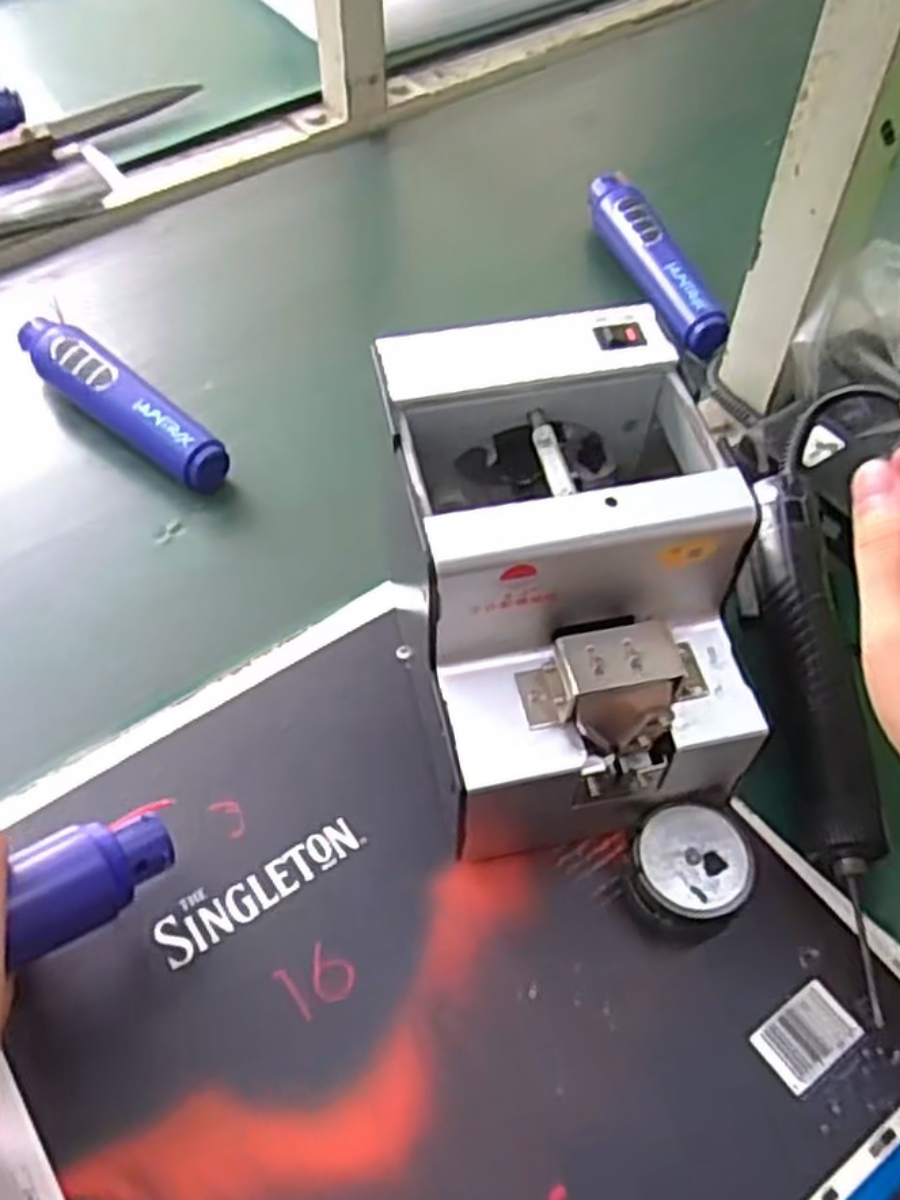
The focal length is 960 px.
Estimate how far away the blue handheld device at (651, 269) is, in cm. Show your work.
Opposite edges: (595, 179), (718, 352)
Real size ≈ 14.6 cm
Apparent size = √((718 − 595)² + (352 − 179)²) = 212 px
Depth = focal length × real size ÷ apparent size = 960 × 14.6 ÷ 212 = 66.1 cm
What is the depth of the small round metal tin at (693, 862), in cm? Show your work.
Opposite edges: (631, 863), (756, 863)
Real size ≈ 5.3 cm
Apparent size = 756 − 631 = 125 px
Depth = focal length × real size ÷ apparent size = 960 × 5.3 ÷ 125 = 40.7 cm
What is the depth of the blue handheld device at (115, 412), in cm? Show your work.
Opposite edges: (22, 324), (223, 487)
Real size ≈ 15.6 cm
Apparent size = √((223 − 22)² + (487 − 324)²) = 259 px
Depth = focal length × real size ÷ apparent size = 960 × 15.6 ÷ 259 = 57.8 cm
